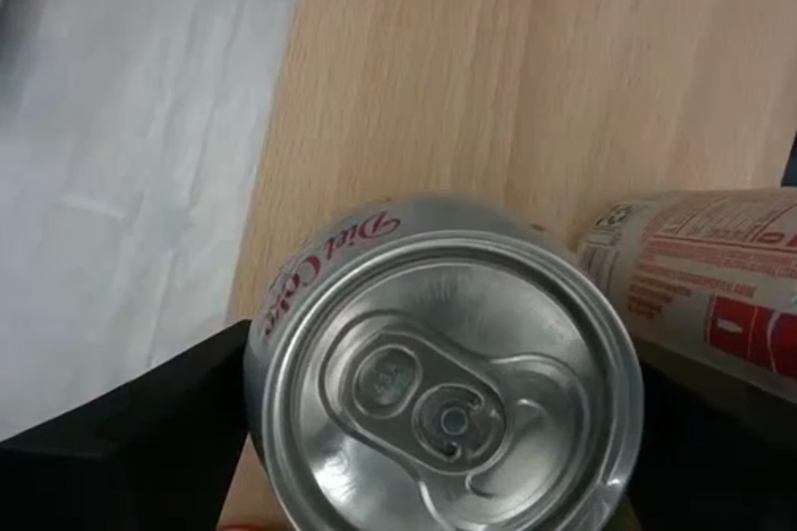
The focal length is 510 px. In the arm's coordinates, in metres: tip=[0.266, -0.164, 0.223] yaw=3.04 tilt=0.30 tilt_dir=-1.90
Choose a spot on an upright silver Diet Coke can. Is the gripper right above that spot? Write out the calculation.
Upright silver Diet Coke can: pixel (445, 376)
Going straight down, the gripper lands at: (413, 340)
Error right in the picture ≈ 0.001 m
Error up in the picture ≈ 0.001 m
Picture right, in the arm's axes = (cos(yaw), sin(yaw)) = (cos(3.04), sin(3.04)) = (-0.995, 0.101)
Picture up, in the arm's axes = (-sin(yaw), cos(yaw)) = (-0.101, -0.995)
Move = error right · picture right + error up · picture up = 0.001 · (-0.995, 0.101) + 0.001 · (-0.101, -0.995) = (-0.001, -0.001) m
New position = tip + move = (0.266, -0.164) + (-0.001, -0.001) = (0.265, -0.165) m
Distance to move = √((-0.001)² + (-0.001)²) = 0.001 m
Lined up (within 0.02 m)? 0.001 < 0.02, so yes
